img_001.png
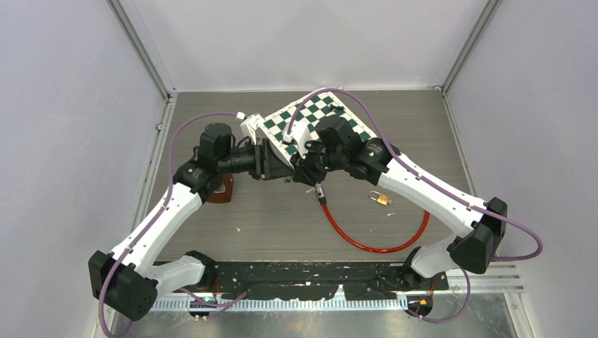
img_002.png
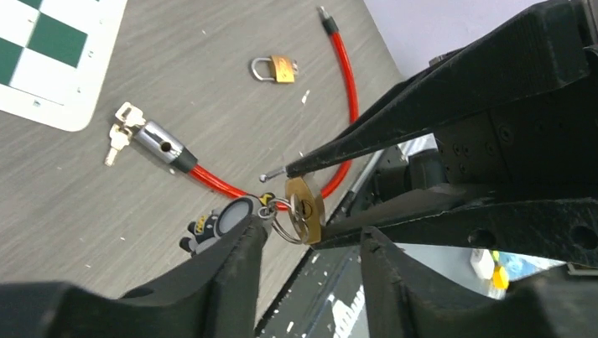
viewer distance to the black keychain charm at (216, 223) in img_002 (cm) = 16.9
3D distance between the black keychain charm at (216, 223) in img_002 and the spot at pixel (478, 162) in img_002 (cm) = 12.0
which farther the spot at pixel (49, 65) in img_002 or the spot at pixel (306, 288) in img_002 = spot at pixel (306, 288) in img_002
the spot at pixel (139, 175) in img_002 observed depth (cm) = 35.7
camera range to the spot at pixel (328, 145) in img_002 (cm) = 15.5
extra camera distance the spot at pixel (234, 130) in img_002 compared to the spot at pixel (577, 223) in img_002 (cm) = 34.5
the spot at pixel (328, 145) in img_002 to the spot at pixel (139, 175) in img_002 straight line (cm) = 26.3
